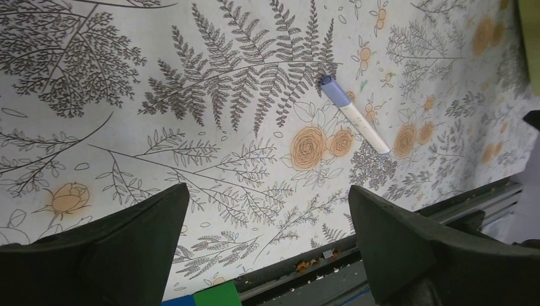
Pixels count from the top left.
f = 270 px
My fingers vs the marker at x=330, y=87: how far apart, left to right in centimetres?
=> 5.0 right
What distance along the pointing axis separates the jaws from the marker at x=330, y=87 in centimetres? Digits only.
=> 10.4
